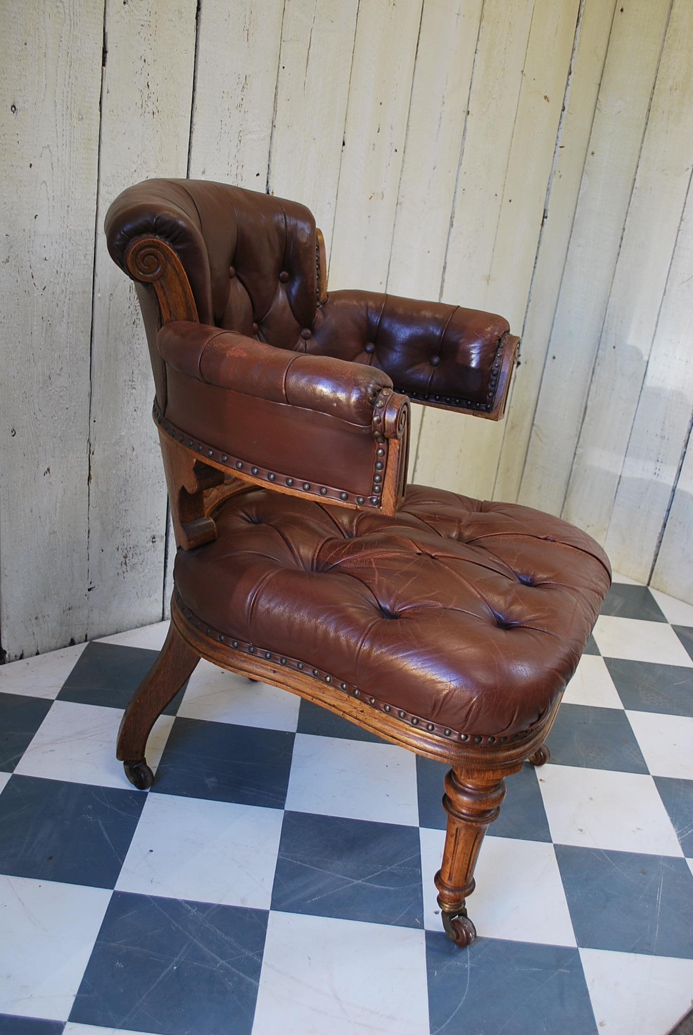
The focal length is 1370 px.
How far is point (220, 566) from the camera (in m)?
1.841
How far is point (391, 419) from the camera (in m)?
1.596
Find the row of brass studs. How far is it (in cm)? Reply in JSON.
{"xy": [343, 685], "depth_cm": 177.0}
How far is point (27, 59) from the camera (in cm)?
204.4
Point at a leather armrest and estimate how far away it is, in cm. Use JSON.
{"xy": [286, 416], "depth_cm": 167.0}
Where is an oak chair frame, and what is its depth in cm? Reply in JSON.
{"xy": [297, 675], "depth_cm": 180.6}
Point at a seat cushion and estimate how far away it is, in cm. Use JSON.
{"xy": [407, 600], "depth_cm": 178.7}
